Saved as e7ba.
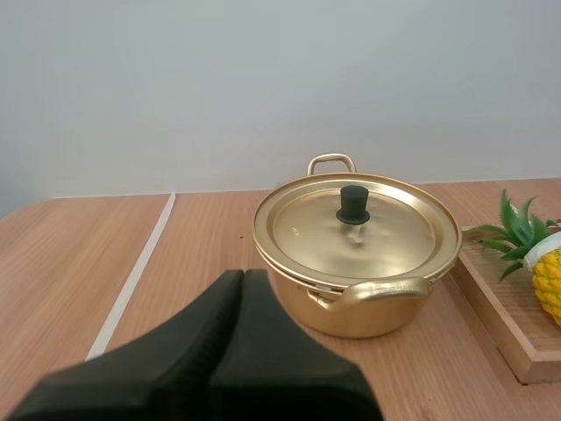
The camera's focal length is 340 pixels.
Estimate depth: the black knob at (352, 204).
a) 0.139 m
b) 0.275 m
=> b)
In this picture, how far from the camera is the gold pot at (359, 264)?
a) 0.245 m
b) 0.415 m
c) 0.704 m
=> a)
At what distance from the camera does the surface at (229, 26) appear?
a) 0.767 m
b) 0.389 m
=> b)
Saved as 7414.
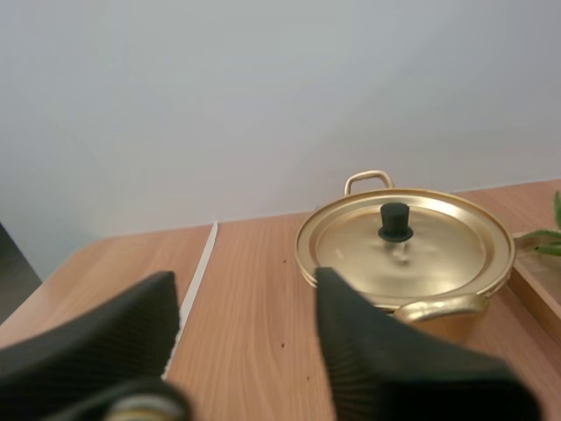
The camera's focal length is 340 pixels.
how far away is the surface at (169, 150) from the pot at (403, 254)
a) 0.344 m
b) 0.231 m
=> a)
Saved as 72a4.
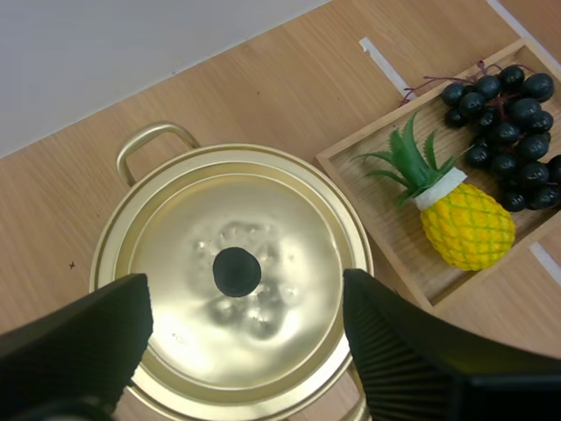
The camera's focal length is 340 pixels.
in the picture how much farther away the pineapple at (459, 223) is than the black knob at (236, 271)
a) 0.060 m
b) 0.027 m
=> a)
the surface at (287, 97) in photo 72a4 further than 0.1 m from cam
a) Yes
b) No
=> a)
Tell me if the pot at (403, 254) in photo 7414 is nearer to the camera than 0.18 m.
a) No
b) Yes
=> a)
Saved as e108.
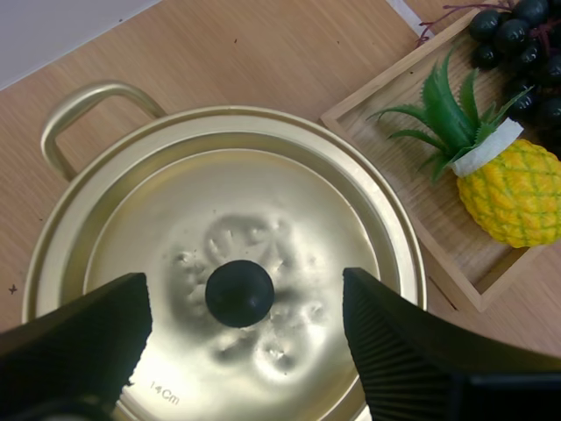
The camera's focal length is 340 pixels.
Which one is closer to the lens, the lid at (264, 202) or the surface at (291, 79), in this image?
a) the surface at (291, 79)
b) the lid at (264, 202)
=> b)
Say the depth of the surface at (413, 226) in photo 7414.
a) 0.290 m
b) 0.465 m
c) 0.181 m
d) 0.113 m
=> a)
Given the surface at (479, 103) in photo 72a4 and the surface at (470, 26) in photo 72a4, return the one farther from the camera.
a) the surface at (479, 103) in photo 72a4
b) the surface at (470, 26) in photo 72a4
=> b)
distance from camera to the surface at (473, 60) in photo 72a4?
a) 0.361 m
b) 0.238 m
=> a)
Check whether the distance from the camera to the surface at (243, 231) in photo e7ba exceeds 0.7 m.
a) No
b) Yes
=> a)
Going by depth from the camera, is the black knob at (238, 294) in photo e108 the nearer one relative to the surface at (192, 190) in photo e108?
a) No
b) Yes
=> b)
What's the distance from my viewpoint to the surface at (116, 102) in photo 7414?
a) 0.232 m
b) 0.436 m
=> b)
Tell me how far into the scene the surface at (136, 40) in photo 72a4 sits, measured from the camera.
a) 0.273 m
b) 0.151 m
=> a)
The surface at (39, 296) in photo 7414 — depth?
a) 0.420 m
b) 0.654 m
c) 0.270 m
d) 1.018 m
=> a)
